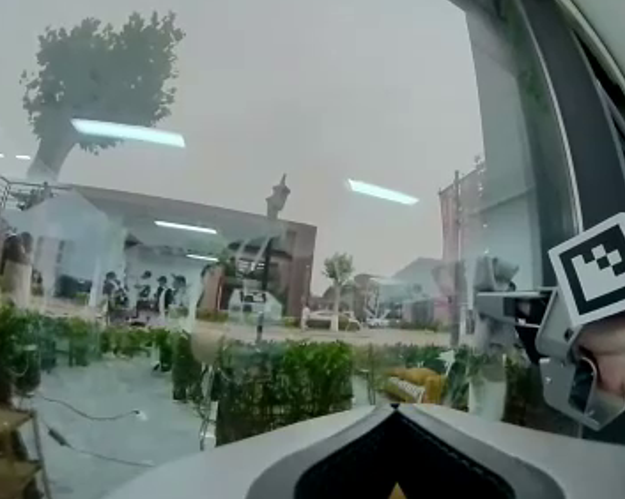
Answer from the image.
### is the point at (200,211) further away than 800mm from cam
No.

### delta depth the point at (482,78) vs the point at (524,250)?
152mm.

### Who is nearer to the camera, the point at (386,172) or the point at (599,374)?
The point at (599,374).

